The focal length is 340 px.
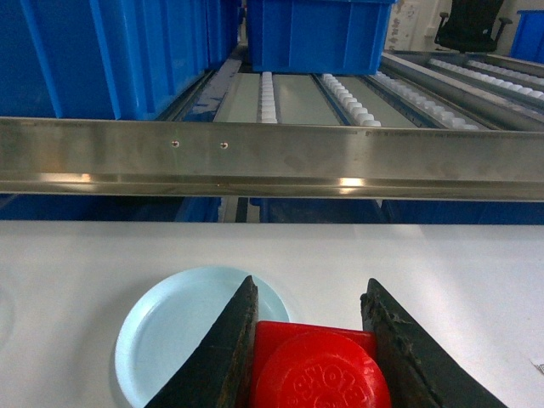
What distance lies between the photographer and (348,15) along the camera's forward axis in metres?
0.777

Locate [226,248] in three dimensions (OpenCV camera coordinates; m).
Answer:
(-0.075, 0.054, 0.478)

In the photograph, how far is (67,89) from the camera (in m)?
0.357

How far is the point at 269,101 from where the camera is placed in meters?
0.597

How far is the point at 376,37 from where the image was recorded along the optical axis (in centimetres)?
81.2

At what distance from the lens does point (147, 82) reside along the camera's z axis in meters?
0.385

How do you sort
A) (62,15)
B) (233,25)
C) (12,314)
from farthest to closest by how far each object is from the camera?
(233,25)
(12,314)
(62,15)

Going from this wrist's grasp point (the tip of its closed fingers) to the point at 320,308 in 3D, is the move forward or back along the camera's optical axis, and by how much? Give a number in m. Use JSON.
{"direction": "forward", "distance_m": 0.309}

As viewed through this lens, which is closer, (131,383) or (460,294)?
(131,383)

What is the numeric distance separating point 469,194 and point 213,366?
0.486 m

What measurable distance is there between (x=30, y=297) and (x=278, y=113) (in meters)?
0.426

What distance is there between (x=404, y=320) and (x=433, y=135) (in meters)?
0.382

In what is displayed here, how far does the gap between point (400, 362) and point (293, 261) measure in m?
0.401

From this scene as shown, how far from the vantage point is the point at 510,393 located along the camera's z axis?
0.345 meters

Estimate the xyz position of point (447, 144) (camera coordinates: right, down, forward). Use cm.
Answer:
(20.5, -8.0, 41.2)

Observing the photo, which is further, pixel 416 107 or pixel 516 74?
pixel 516 74

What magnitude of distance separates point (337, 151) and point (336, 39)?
52.8cm

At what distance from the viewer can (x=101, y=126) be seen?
37.1cm

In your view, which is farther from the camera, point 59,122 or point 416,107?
point 416,107

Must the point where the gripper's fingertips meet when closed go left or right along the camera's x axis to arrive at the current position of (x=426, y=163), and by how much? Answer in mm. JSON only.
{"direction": "right", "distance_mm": 175}

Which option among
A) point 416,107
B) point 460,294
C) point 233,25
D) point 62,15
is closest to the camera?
point 62,15

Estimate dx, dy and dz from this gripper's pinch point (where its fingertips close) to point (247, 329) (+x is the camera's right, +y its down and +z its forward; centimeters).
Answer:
(-1.6, 0.3, -2.9)

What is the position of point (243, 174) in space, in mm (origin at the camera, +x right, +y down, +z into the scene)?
(-45, -44, 418)

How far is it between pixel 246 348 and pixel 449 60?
1.482m

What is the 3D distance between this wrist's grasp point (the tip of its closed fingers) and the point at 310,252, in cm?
38.5

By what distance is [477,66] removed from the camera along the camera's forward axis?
116.8cm

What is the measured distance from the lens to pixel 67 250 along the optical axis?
461 millimetres
